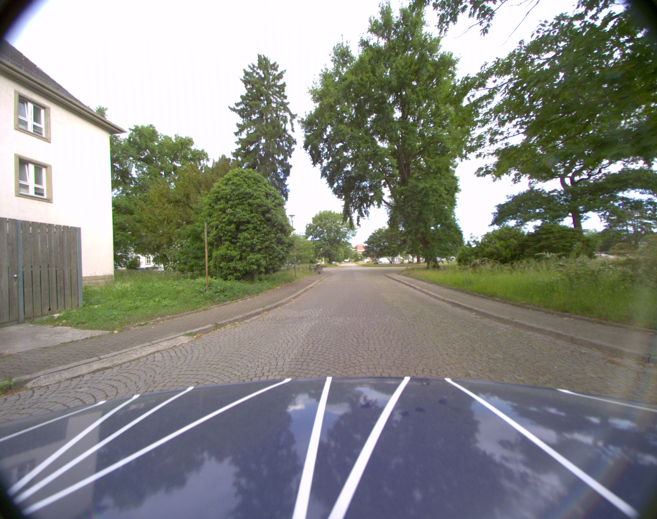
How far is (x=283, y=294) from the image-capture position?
11.9 m

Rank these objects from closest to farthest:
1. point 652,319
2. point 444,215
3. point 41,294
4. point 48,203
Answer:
1. point 652,319
2. point 41,294
3. point 48,203
4. point 444,215

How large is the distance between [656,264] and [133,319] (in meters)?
15.7

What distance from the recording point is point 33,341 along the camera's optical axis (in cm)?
502

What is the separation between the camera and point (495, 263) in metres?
16.5

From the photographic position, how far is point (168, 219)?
1921 cm

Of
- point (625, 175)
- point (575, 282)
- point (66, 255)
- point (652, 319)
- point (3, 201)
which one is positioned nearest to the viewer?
point (652, 319)

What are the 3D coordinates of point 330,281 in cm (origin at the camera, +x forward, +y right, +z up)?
(1889, 7, -163)

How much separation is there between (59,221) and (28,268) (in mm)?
12362

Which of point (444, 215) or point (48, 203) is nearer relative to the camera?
point (48, 203)

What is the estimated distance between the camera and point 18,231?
5.60 m

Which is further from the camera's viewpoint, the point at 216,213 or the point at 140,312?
the point at 216,213

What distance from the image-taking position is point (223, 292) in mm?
9168

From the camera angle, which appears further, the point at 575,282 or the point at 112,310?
the point at 575,282

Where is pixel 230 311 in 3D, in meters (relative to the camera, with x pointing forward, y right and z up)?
(7.90, -3.40, -1.70)

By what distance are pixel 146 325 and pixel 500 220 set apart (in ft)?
85.3

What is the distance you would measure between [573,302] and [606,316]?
3.31 feet

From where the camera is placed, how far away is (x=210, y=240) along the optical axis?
1244 centimetres

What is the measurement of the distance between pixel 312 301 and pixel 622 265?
11.4 meters

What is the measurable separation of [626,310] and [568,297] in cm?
98

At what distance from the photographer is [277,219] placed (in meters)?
12.8

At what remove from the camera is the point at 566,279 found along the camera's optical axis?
6590 mm

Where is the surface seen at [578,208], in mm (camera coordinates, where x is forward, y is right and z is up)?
(15977, 17236, 3726)
